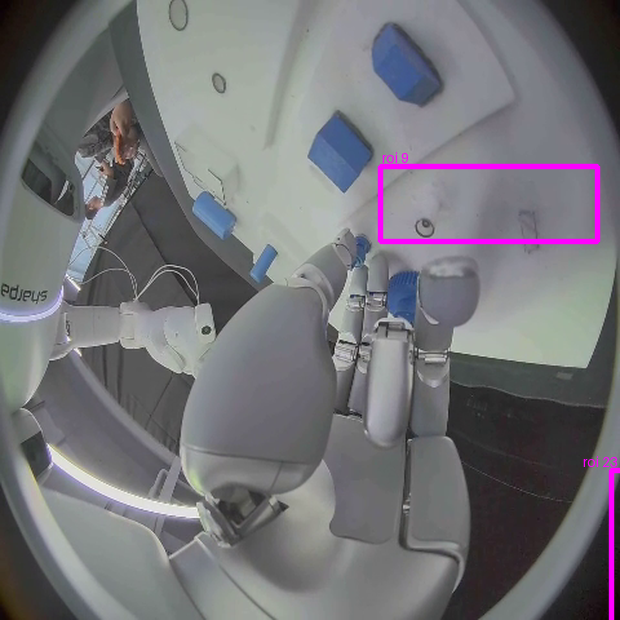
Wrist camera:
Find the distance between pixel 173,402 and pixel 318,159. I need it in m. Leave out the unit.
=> 1.422
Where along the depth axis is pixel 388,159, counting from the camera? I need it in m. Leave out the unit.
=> 0.061
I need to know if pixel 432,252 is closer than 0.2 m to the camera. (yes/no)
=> Yes
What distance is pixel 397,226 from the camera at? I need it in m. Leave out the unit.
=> 0.097
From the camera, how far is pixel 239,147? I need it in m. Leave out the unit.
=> 0.108
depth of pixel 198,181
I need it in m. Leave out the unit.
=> 0.159
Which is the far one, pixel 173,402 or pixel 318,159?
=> pixel 173,402
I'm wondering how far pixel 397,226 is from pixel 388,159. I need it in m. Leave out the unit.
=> 0.042
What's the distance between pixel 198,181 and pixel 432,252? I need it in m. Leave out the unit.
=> 0.239
